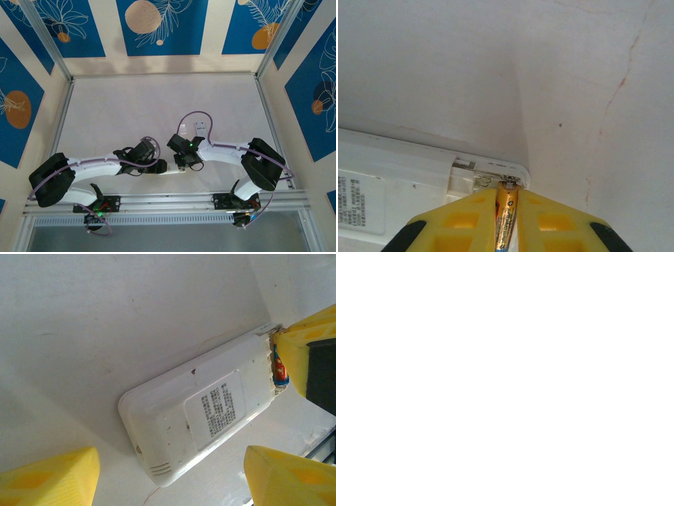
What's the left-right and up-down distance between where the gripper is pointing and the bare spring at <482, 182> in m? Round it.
0.01 m to the left, 0.01 m up
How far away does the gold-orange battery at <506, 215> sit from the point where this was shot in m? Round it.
0.09 m
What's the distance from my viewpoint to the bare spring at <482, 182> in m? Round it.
0.09 m
